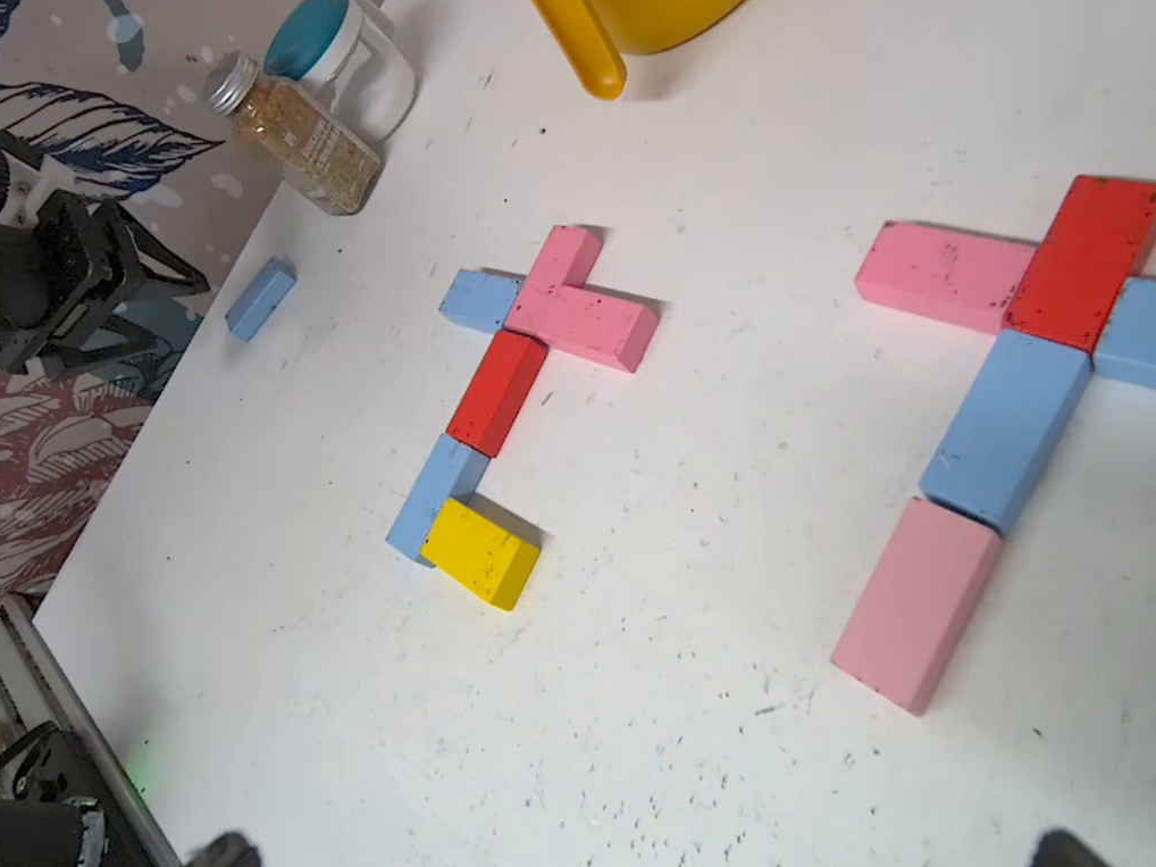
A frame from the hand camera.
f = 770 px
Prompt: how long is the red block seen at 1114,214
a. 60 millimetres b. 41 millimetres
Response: a

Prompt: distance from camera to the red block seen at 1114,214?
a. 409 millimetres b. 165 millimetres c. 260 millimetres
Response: c

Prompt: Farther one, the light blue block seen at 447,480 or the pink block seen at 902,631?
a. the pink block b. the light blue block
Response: b

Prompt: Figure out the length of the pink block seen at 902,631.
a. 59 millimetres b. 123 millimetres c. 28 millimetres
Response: a

